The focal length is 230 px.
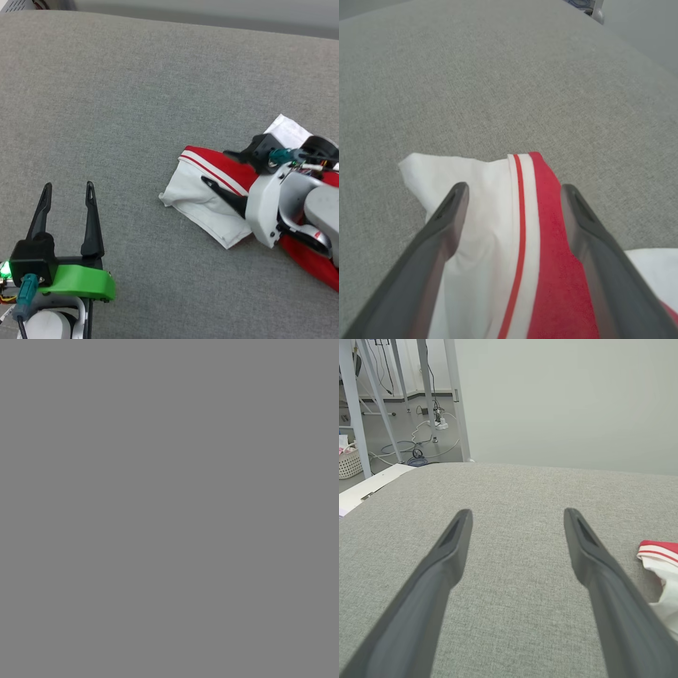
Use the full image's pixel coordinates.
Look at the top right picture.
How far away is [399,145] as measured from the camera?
201 millimetres

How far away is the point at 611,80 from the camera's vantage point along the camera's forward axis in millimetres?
246

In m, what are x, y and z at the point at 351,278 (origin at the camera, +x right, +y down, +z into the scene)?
(-0.104, 0.073, 0.150)

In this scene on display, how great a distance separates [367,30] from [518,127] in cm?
28.1

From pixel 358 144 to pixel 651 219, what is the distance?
248 millimetres

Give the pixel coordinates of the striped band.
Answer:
[522, 235]

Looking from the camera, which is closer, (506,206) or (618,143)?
(506,206)

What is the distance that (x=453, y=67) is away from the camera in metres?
0.253

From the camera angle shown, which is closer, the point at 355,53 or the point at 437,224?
the point at 437,224

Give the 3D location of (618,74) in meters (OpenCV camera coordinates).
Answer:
(0.122, -0.105, 0.253)

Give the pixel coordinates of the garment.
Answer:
(487, 264)

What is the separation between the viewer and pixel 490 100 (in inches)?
8.85

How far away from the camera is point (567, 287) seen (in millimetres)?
128

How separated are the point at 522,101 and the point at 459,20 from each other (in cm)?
18.7

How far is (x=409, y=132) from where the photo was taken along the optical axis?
0.208 metres

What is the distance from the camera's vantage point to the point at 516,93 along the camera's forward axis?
229 millimetres

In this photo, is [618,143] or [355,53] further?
[355,53]

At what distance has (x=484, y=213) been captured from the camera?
0.149 metres

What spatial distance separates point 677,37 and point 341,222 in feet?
2.034
